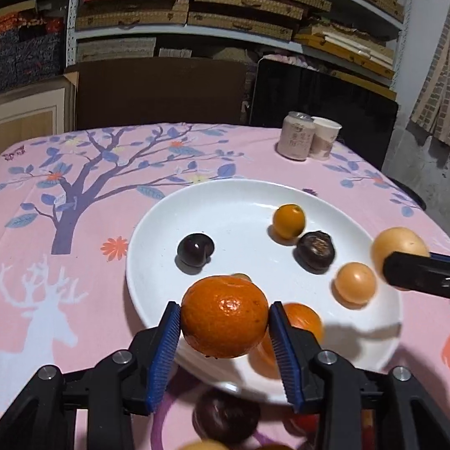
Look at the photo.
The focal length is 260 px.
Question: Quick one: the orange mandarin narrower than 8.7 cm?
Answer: yep

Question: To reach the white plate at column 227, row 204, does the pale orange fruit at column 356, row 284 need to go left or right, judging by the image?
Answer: left

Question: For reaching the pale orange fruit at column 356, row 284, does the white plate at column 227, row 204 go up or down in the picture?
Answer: down

